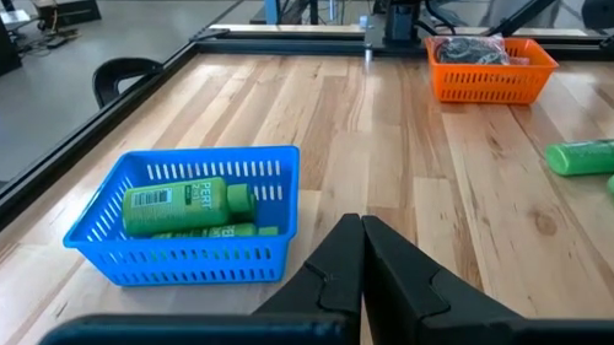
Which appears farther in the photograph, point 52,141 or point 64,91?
point 64,91

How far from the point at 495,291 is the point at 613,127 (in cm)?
32.7

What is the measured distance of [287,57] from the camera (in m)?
0.717

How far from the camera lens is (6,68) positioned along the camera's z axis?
315.9 centimetres

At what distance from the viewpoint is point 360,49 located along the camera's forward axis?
2.287ft

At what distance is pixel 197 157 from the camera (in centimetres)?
35.5

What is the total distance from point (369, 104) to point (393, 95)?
48mm

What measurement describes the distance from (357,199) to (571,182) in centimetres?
21.4

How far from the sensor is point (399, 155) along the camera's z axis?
436 millimetres

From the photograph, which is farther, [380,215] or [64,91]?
[64,91]

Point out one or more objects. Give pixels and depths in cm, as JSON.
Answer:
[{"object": "orange basket", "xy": [489, 70], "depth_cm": 48.6}, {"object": "blue basket", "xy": [177, 259], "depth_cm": 28.1}]

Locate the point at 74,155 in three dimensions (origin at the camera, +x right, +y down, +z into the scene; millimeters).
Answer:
(-262, -19, 459)

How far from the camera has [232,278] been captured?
0.297 m

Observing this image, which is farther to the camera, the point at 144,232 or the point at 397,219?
the point at 397,219

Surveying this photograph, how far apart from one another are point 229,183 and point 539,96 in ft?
1.473

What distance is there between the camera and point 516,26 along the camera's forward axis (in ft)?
2.090

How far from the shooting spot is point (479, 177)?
394mm

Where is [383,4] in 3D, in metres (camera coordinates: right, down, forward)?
(0.132, -0.288, 0.671)
